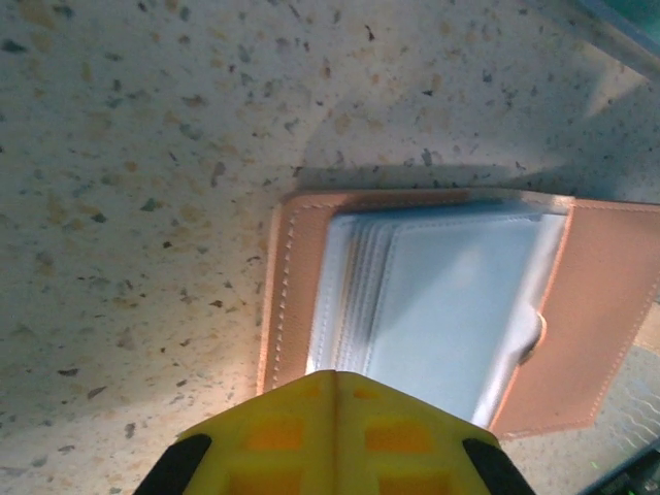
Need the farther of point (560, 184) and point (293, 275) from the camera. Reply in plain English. Of point (560, 184) and point (293, 275), the one farther from the camera is point (560, 184).
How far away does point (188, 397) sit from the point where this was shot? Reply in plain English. From the look of it, point (188, 397) is 0.096 m from the camera.
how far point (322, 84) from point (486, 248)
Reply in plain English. The estimated distance from point (486, 248) to point (322, 84) is 0.059 m.
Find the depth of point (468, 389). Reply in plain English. Seen from the camera, point (468, 389) lies at a depth of 0.129 m.
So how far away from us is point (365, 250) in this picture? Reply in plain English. From the viewpoint of this photo, point (365, 250) is 0.091 m away.
